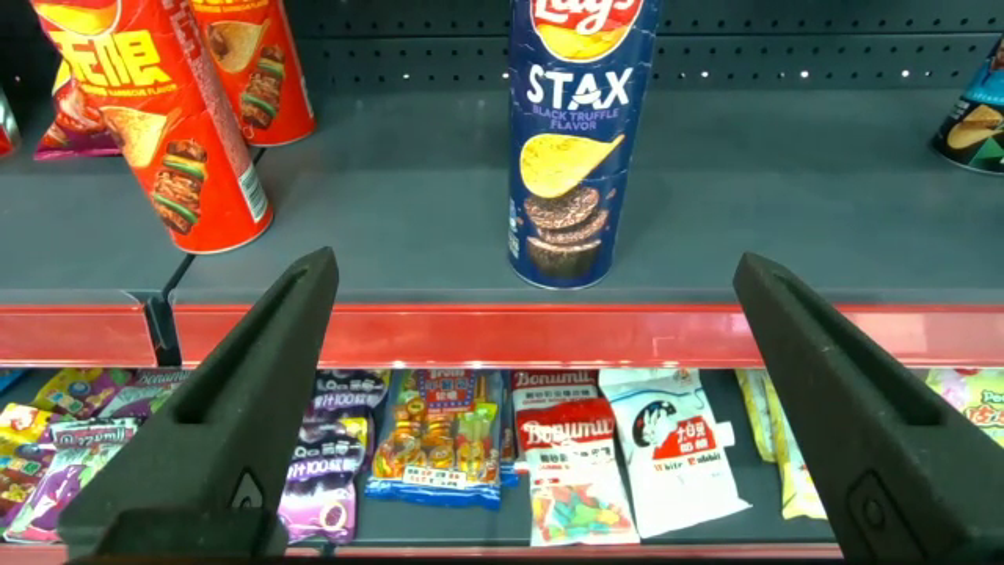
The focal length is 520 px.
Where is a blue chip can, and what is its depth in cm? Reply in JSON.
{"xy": [967, 142], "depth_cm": 39.6}
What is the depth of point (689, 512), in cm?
60.5
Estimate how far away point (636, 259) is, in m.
0.32
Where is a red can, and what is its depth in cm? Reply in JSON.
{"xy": [127, 41], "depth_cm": 24.9}
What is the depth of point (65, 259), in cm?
33.4
